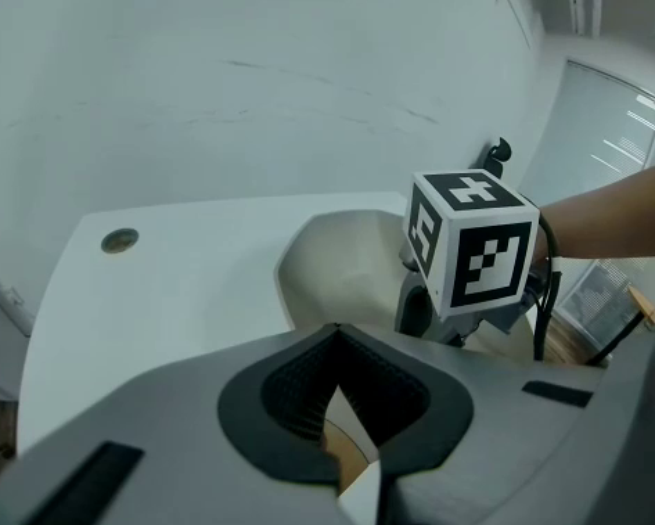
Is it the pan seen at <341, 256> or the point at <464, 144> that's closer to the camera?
pan seen at <341, 256>
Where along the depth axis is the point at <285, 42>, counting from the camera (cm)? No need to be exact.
40
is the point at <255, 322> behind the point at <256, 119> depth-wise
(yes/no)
no
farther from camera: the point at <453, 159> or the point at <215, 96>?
point at <453, 159>
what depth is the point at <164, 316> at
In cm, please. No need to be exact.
23
